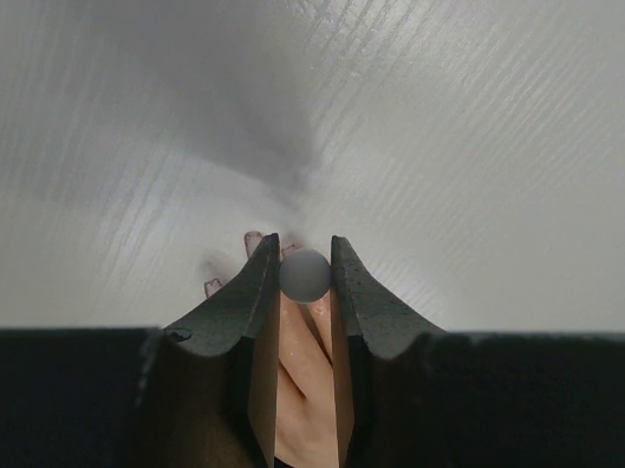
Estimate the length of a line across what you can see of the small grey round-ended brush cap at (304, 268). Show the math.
Physical size ≈ 1.5 cm
Edge pixels: (304, 249), (304, 303)
Apparent size = 303 - 249 = 54 px
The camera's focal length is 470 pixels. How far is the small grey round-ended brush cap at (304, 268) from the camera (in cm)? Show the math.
Depth = focal length × physical size / apparent size = 470 × 1.5 / 54 = 13.1 cm
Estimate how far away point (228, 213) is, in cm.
16.8
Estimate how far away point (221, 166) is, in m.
0.15
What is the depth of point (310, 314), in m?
0.19
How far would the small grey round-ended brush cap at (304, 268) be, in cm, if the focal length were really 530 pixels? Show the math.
Depth = focal length × physical size / apparent size = 530 × 1.5 / 54 = 14.7 cm
